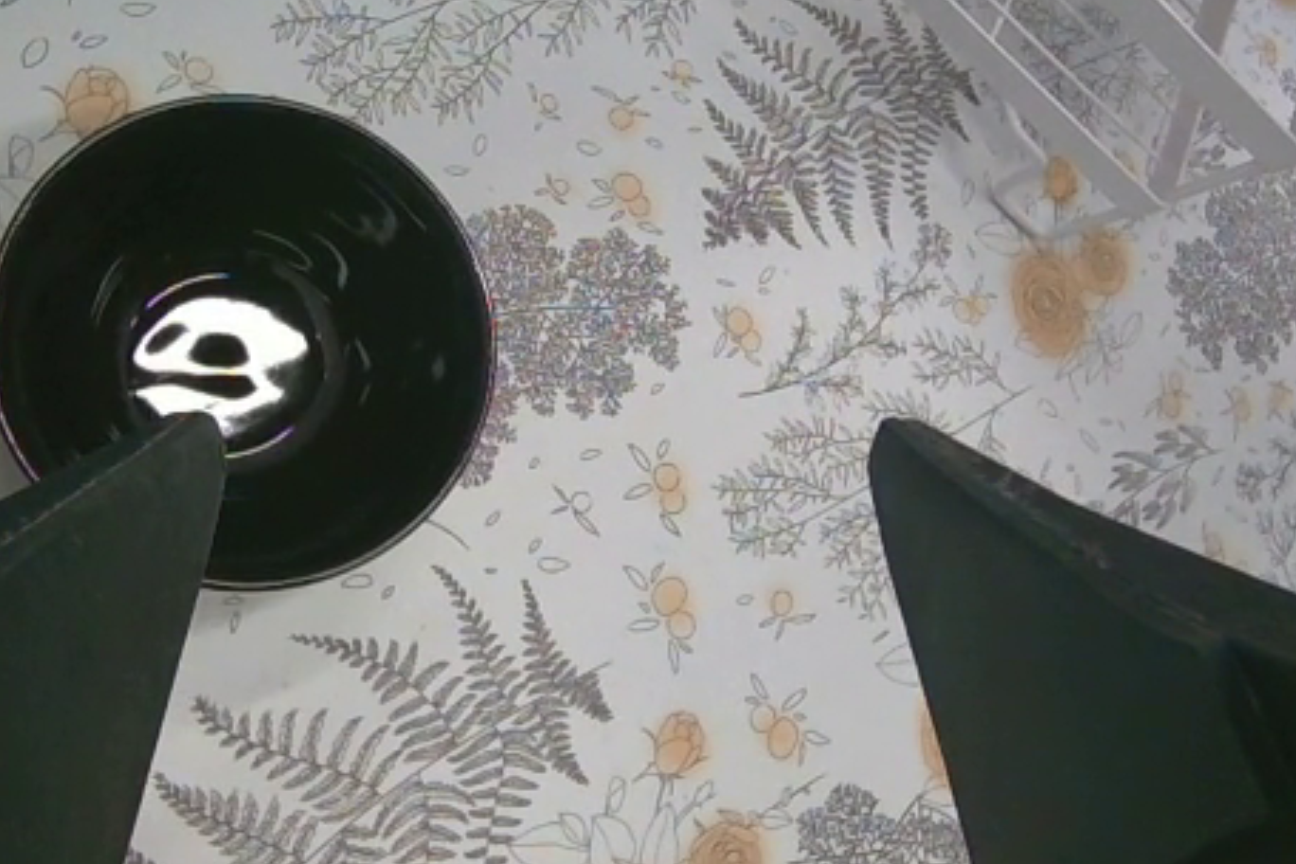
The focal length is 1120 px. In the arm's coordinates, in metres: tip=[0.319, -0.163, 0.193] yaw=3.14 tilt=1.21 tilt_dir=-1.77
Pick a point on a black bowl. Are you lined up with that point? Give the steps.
Black bowl: at (231, 260)
Where the gripper would land if it went straight down: (300, 519)
Error right in the picture ≈ -0.017 m
Error up in the picture ≈ 0.066 m
Picture right, in the arm's axes = (cos(yaw), sin(yaw)) = (cos(3.14), sin(3.14)) = (-1.000, 0.002)
Picture up, in the arm's axes = (-sin(yaw), cos(yaw)) = (-0.002, -1.000)
Move = error right × picture right + error up × picture up = -0.017 × (-1.000, 0.002) + 0.066 × (-0.002, -1.000) = (0.017, -0.066) m
Target = tip + move = (0.319, -0.163) + (0.017, -0.066) = (0.336, -0.229) m
Length of the move = √(0.017² + (-0.066)²) = 0.068 m
Lined up (within 0.02 m)? 0.068 ≥ 0.02, so no
